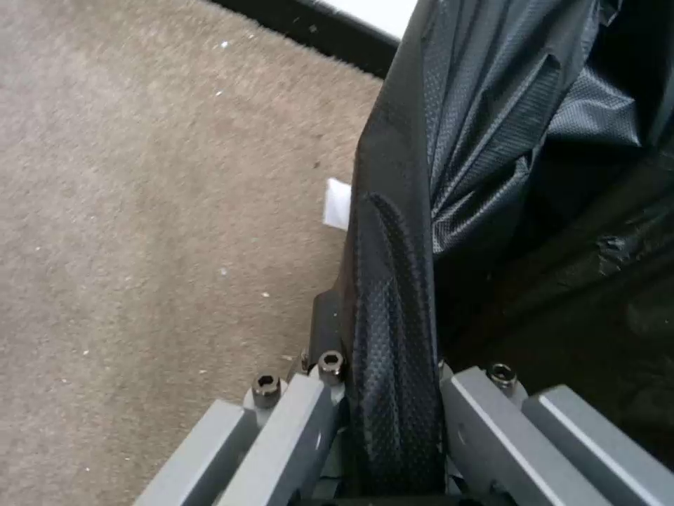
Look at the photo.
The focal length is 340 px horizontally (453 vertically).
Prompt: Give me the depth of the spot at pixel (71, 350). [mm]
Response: 311 mm.

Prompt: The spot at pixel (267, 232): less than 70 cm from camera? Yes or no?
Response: Yes.

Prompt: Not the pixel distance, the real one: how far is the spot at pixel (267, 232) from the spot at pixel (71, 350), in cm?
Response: 20.3 cm.

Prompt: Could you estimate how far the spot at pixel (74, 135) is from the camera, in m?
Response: 0.365 m.

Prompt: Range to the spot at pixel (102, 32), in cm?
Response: 40.7 cm.

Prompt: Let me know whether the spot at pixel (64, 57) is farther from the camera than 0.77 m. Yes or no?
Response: No.

